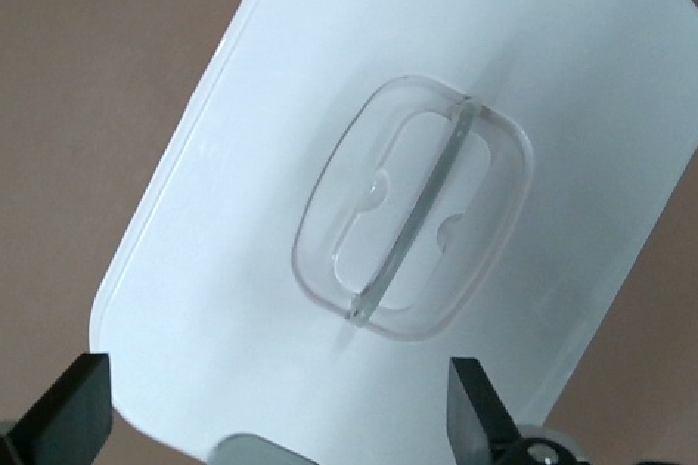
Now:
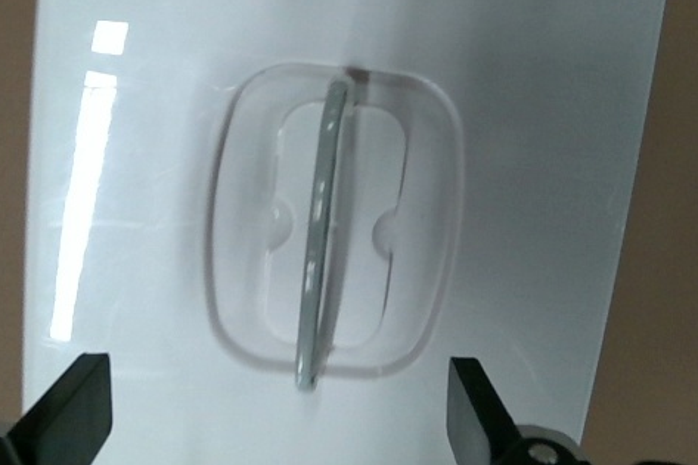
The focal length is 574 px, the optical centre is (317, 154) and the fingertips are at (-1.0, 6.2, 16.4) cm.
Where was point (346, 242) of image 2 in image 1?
[418, 228]
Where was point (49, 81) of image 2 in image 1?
[248, 28]
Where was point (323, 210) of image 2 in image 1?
[418, 201]
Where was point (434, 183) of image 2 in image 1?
[496, 208]
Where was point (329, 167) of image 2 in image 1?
[433, 165]
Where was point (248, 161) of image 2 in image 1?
[369, 137]
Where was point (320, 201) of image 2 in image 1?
[420, 193]
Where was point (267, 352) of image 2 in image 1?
[321, 291]
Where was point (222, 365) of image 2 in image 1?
[285, 287]
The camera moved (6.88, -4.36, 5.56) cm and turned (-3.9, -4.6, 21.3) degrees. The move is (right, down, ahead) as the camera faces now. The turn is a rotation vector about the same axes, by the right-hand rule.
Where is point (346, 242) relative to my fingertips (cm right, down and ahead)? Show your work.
In image 1: (418, 228)
Lens distortion: small
With the camera's turn undone = (418, 228) rotated by (3.9, 4.6, -21.3) degrees = (478, 140)
Parallax in x = 478 - 346 = 132 px
Pixels from centre = 478 - 317 = 161 px
Depth = (focal length * move right - pixels from centre * move ahead) / parallax = (574 * 6.88 - 161 * 5.56) / 132 = (3949.12 - 895.16) / 132 = 3053.96 / 132 = 23.1 cm
Right of the camera = (x - centre x) * depth / focal length = (346 - 317) * 23.1 / 574 = 1.2 cm
Down from the camera = (y - centre y) * depth / focal length = (242 - 154) * 23.1 / 574 = 3.5 cm
Offset = (right, down, depth) - fingertips = (1.2, 3.5, 23.1) - (-1.0, 6.2, 16.4) = (2.2, -2.7, 6.7) cm
Would closing now pinch that exact spot? no
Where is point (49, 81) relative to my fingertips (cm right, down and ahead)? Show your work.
In image 1: (248, 28)
Lens distortion: small
With the camera's turn undone = (248, 28) rotated by (3.9, 4.6, -21.3) degrees = (244, 14)
Parallax in x = 244 - 49 = 195 px
Pixels from centre = 244 - 317 = -73 px
Depth = (focal length * move right - pixels from centre * move ahead) / parallax = (574 * 6.88 - (-73) * 5.56) / 195 = (3949.12 - (-405.88)) / 195 = 4355 / 195 = 22.3 cm
Right of the camera = (x - centre x) * depth / focal length = (49 - 317) * 22.3 / 574 = -10.4 cm
Down from the camera = (y - centre y) * depth / focal length = (81 - 154) * 22.3 / 574 = -2.8 cm
Offset = (right, down, depth) - fingertips = (-10.4, -2.8, 22.3) - (-1.0, 6.2, 16.4) = (-9.4, -9.0, 5.9) cm
Would closing now pinch that exact spot? no
